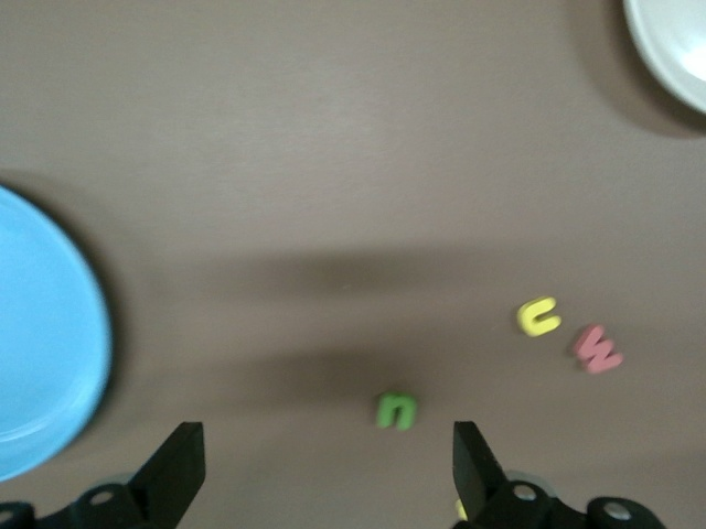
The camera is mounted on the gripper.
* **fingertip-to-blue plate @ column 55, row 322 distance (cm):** 21.3
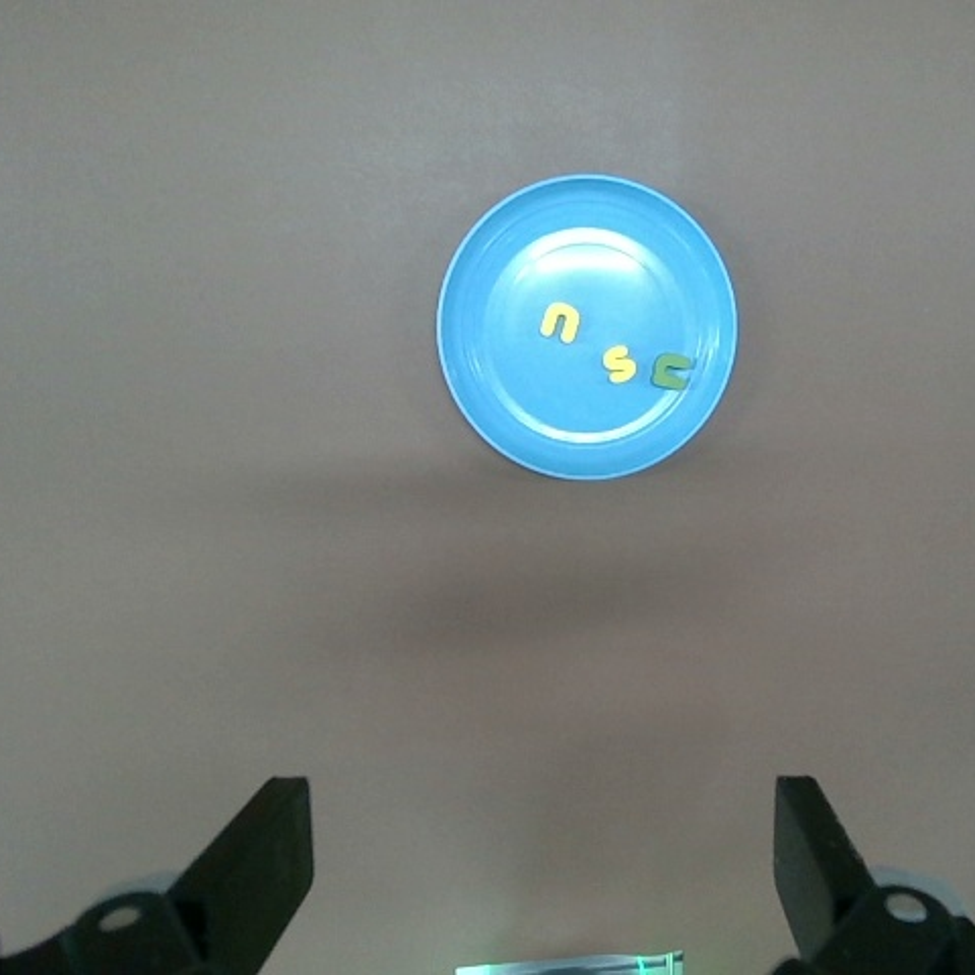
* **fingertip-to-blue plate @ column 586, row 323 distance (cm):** 41.3
